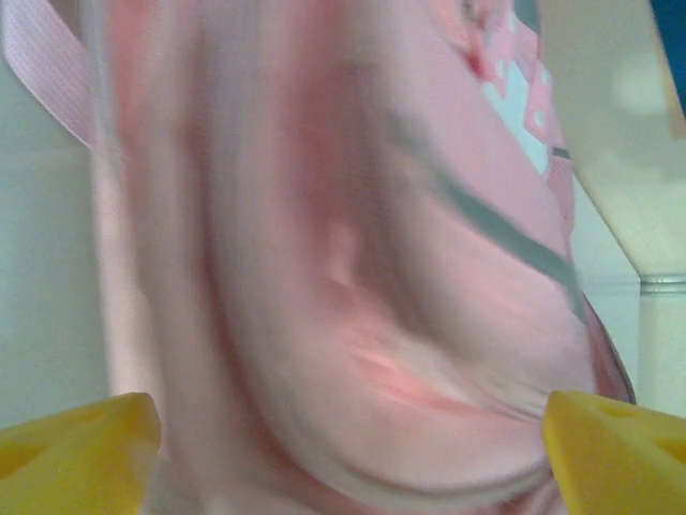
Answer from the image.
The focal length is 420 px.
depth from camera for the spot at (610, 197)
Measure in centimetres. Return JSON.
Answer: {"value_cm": 61.0}
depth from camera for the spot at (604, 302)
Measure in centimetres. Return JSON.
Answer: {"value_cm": 61.7}
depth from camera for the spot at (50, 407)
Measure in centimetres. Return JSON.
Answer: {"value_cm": 15.3}
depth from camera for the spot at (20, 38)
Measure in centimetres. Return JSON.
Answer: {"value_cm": 15.5}
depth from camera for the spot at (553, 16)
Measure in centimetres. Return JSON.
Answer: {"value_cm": 39.1}
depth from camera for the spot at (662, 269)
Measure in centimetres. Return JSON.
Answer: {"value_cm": 75.4}
